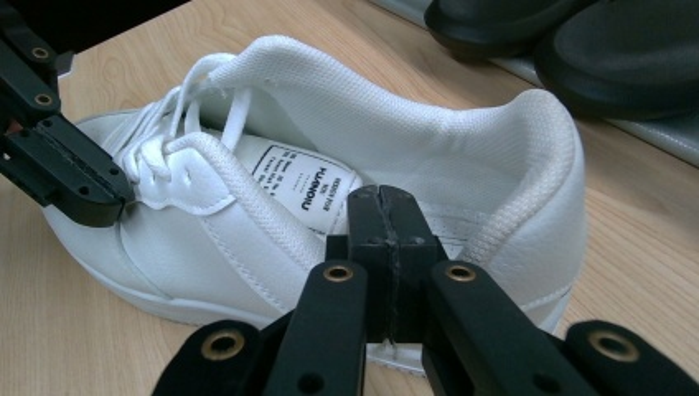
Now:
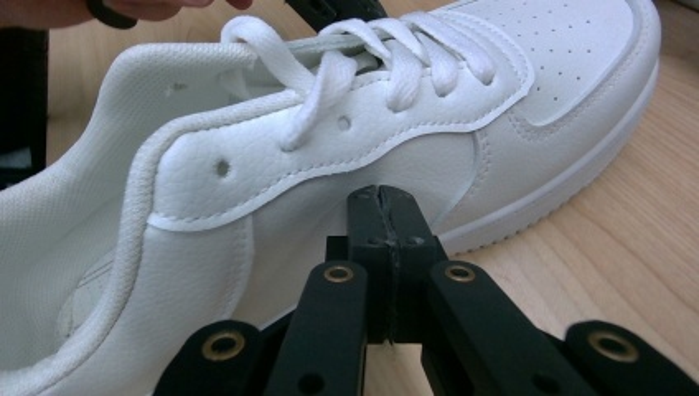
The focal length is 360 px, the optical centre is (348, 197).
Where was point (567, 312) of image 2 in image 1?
hidden
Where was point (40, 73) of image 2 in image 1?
out of view
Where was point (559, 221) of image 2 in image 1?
hidden
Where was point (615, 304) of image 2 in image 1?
hidden
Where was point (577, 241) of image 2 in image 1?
hidden
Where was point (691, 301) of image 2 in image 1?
hidden
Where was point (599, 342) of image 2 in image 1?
on the gripper
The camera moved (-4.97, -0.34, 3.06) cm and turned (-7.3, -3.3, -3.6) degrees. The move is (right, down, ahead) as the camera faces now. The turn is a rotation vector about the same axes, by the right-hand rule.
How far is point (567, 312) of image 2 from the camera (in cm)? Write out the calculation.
In image 1: hidden, so can't triangulate
Depth by eye ≈ 13.4 cm
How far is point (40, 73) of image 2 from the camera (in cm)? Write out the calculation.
In image 1: out of view, so can't triangulate
Depth by eye ≈ 28.7 cm
